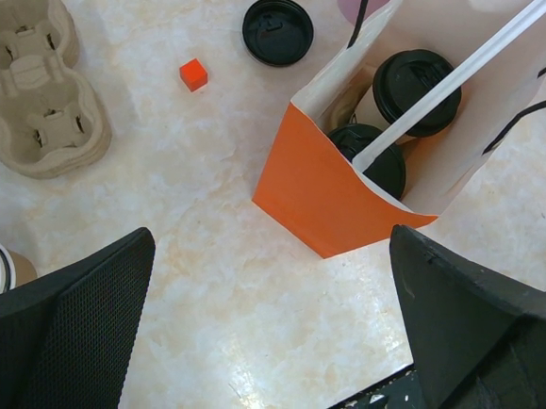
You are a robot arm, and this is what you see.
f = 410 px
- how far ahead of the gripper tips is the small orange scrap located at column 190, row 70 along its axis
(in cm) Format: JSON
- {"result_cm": 34.0}
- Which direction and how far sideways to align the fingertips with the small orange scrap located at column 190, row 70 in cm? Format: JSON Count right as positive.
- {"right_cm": -9.8}
